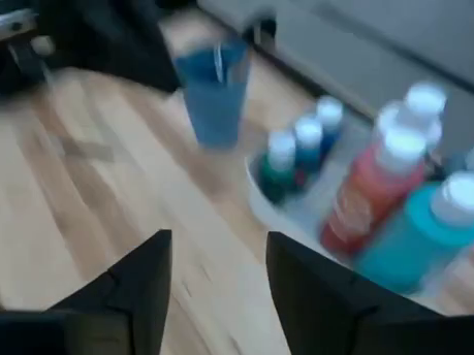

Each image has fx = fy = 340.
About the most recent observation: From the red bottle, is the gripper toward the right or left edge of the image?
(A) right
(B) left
B
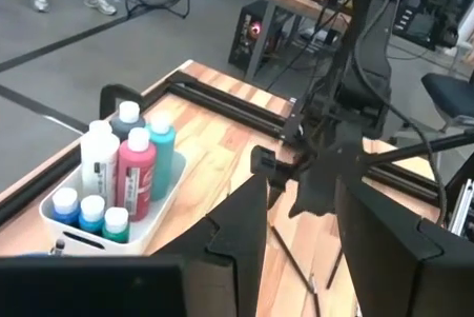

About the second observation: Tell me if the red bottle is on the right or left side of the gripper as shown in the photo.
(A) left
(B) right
A
